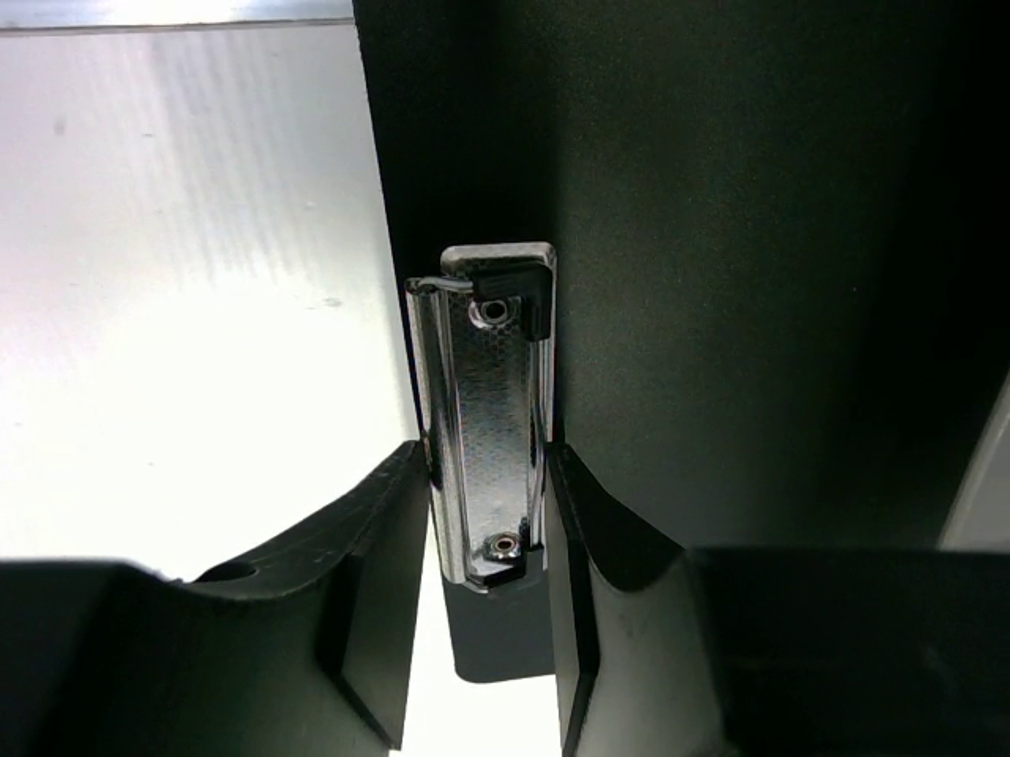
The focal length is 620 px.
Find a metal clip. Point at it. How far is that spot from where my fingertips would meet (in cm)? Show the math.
Where the fingertips would meet: at (485, 454), depth ≈ 14.9 cm
Metal clip: at (482, 316), depth ≈ 12.1 cm
Ahead = object depth - fingertip depth = 12.1 - 14.9 = -2.8 cm
Right of the fingertips ≈ 0.1 cm
Down from the fingertips ≈ -3.0 cm
Total distance = √(ahead² + right² + down²) = √((-2.8)² + 0.1² + (-3.0)²) = 4.1 cm
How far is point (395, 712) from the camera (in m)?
0.10
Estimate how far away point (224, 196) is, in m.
0.19
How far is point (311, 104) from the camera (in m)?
0.18
